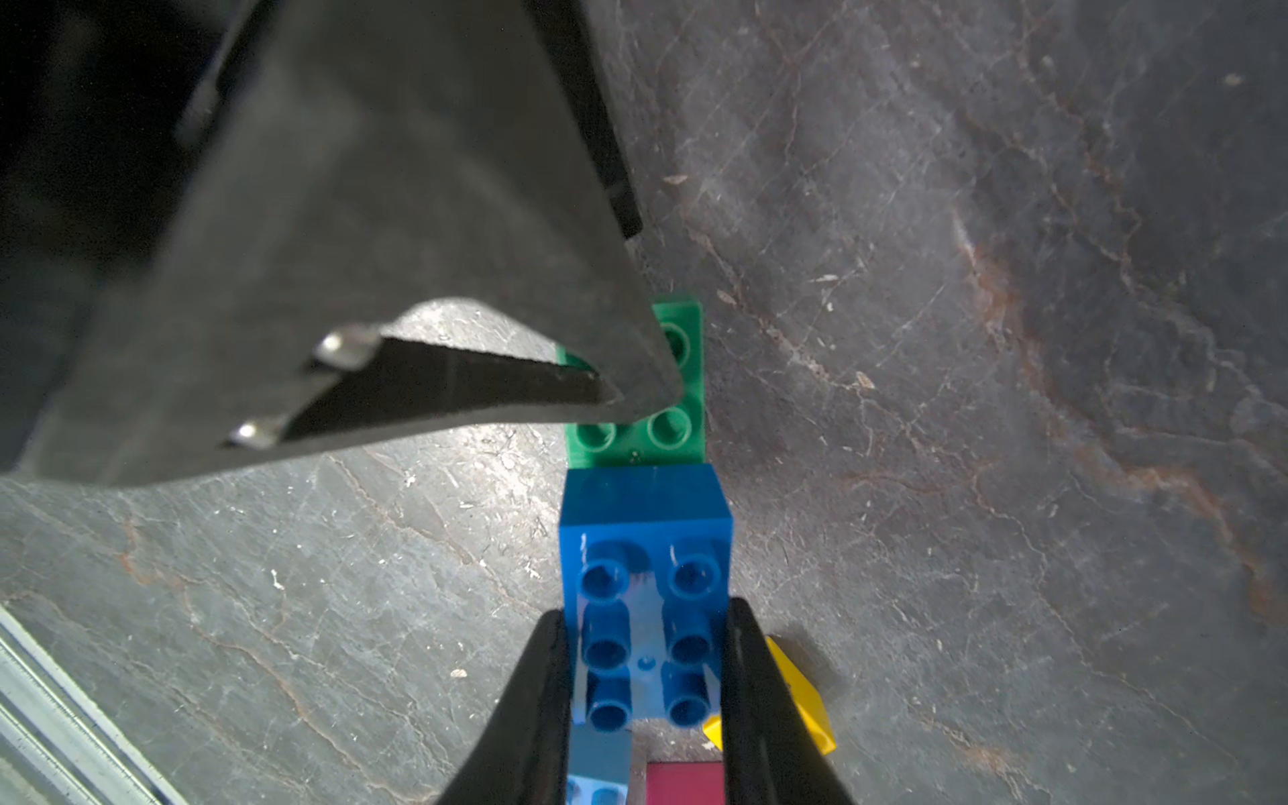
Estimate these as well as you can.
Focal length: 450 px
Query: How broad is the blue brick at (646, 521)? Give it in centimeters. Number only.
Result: 3.1
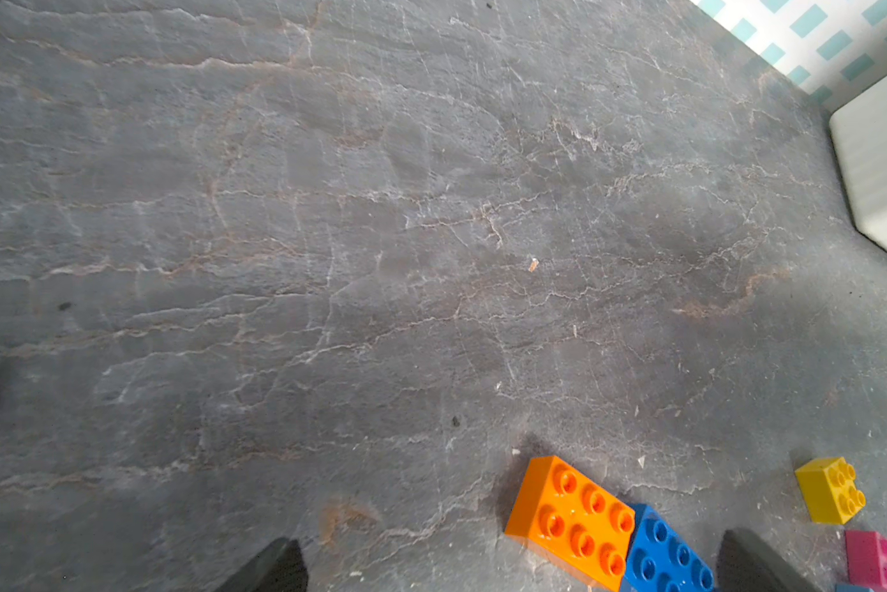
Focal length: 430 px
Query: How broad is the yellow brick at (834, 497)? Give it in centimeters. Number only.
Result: 3.5
